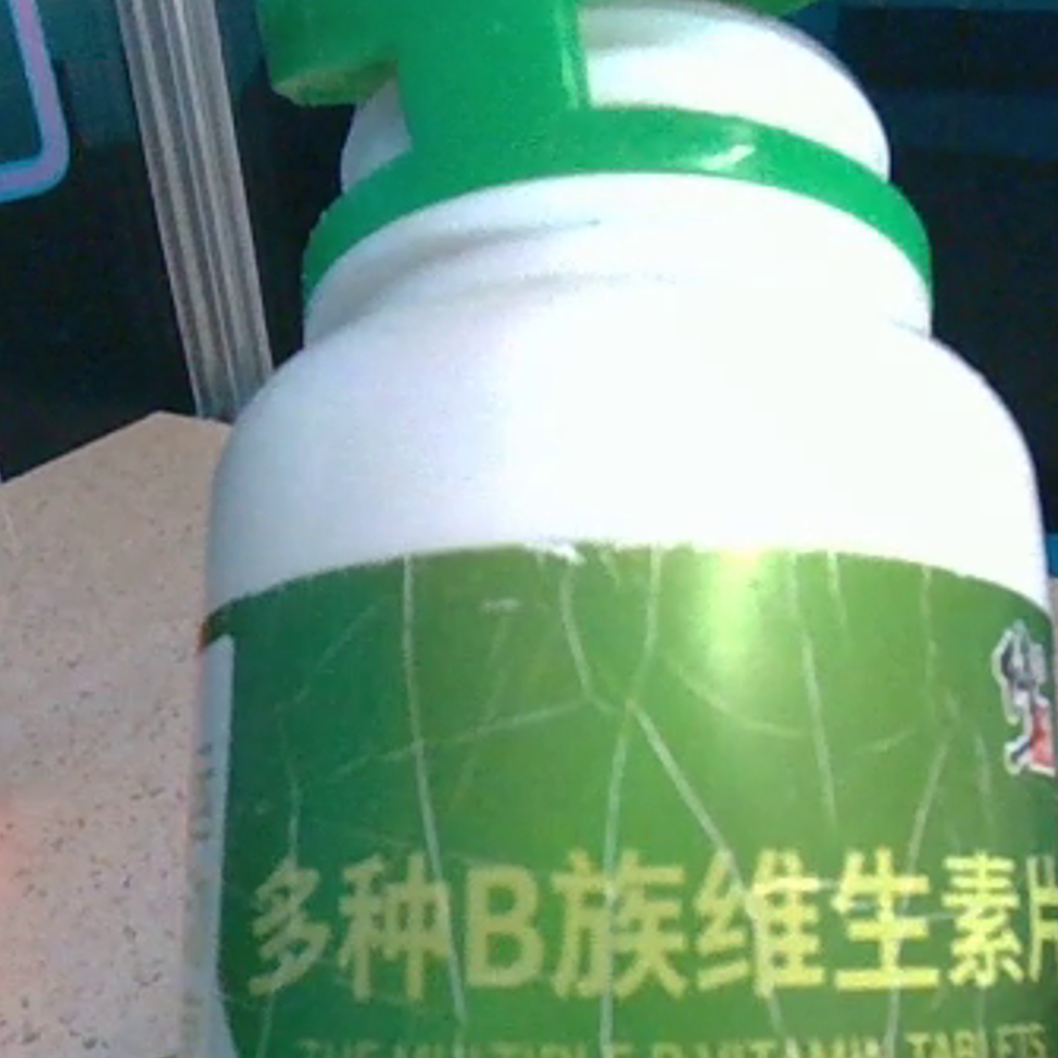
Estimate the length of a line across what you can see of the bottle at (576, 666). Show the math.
Actual span ≈ 4.0 cm
Edges: (203, 666), (1050, 666)
Span in the image = 1050 - 203 = 847 px
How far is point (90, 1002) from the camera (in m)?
0.349
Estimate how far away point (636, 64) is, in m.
0.062
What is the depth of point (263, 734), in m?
0.054
